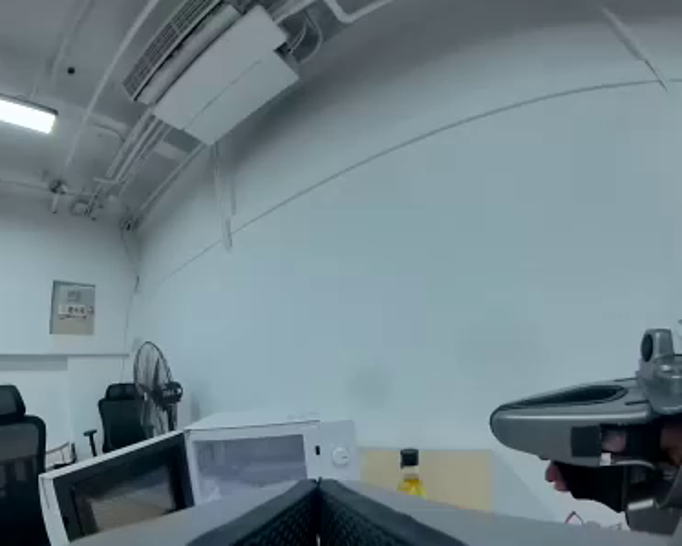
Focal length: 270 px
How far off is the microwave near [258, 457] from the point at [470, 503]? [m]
0.65 metres
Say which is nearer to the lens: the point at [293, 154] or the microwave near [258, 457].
The microwave near [258, 457]
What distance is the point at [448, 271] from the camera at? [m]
1.14 metres
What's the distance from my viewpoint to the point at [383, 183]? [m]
1.41 metres
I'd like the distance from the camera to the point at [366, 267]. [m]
1.33 metres
